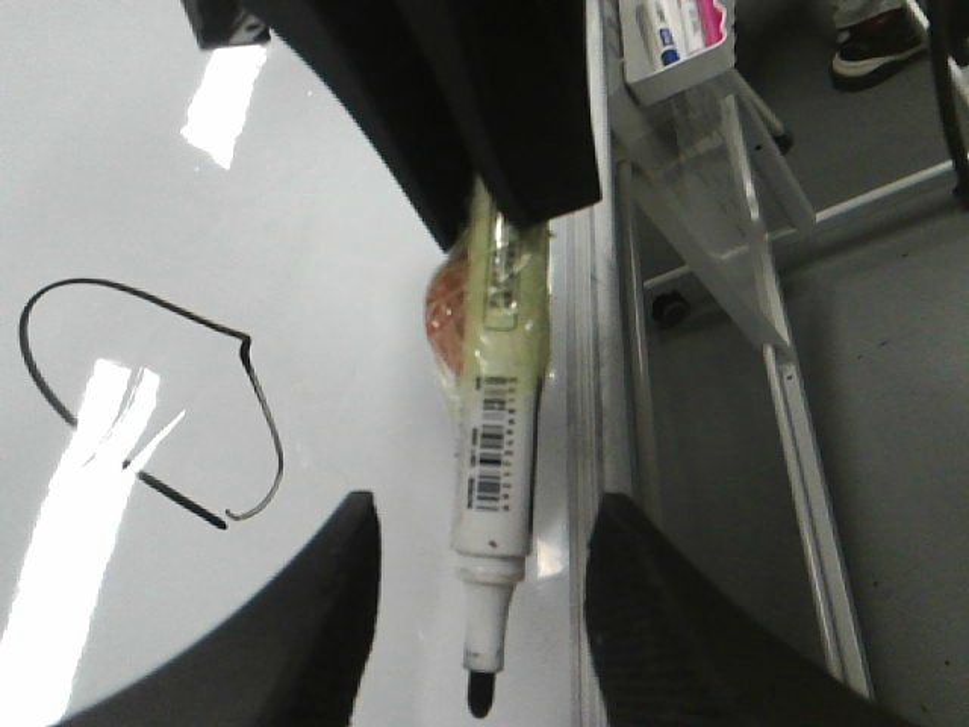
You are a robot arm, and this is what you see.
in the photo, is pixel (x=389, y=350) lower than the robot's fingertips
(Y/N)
N

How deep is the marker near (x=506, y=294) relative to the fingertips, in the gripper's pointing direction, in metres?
0.015 metres

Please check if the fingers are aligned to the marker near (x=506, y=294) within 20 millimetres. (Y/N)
N

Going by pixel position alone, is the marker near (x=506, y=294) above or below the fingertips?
above

